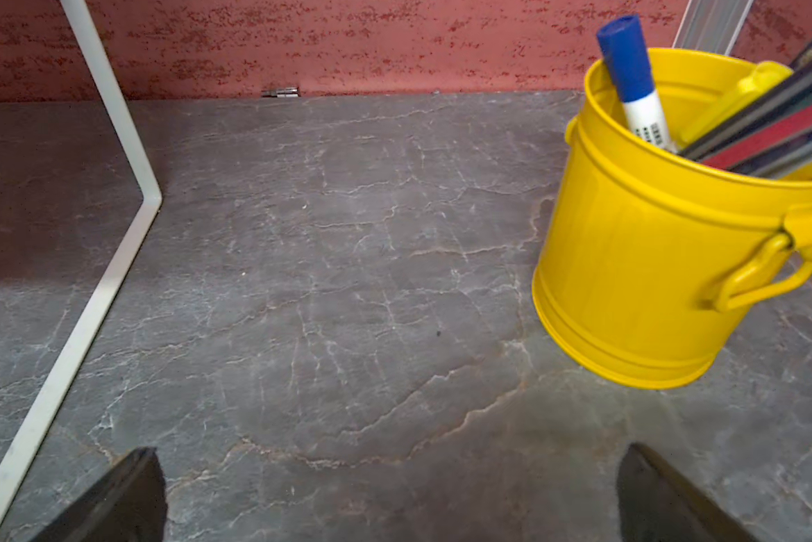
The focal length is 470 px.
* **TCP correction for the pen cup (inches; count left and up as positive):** [-4.1, 0.1]
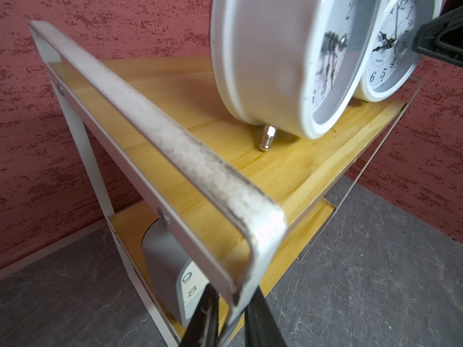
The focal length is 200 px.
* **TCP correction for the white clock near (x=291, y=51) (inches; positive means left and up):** [-0.8, 3.7]
